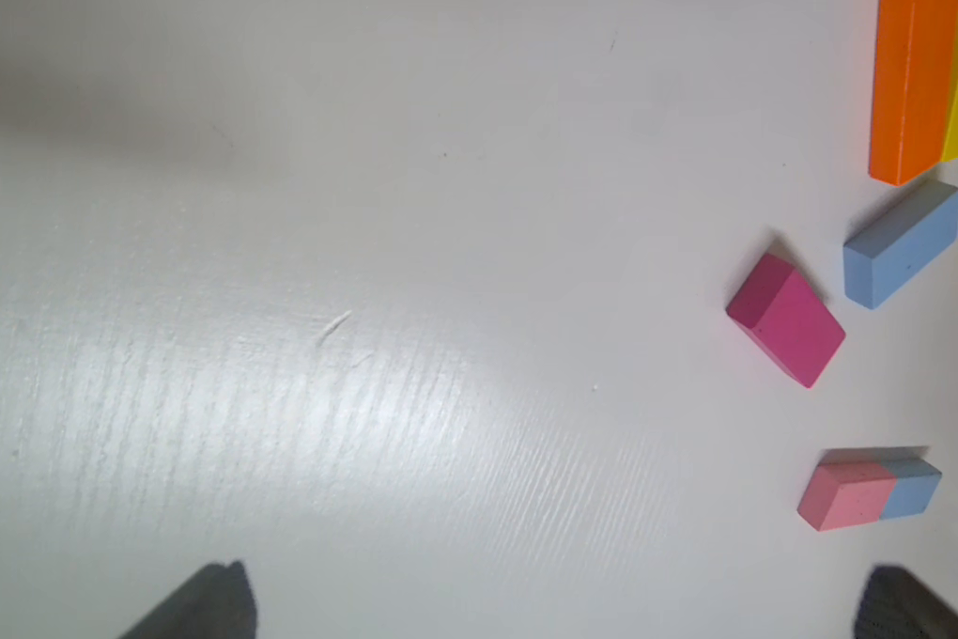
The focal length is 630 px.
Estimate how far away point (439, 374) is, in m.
0.19
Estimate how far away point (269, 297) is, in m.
0.15
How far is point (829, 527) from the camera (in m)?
0.33
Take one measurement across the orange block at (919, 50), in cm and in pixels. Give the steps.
Real size ~ 2.9 cm
Edge pixels: (876, 46), (952, 54)
Size in the image = sqrt((952 - 876)**2 + (54 - 46)**2) = 76 px
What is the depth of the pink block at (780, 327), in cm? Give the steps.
Real size ~ 3.0 cm
Edge pixels: (761, 347), (815, 293)
Size in the image = sqrt((815 - 761)**2 + (347 - 293)**2) = 76 px
Distance = focal length * real size / size in the image = 630 * 3.0 / 76 = 24.9 cm
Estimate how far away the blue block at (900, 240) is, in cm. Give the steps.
Real size ~ 3.1 cm
Edge pixels: (878, 215), (923, 267)
Size in the image = sqrt((923 - 878)**2 + (267 - 215)**2) = 69 px
Distance = focal length * real size / size in the image = 630 * 3.1 / 69 = 28.3 cm
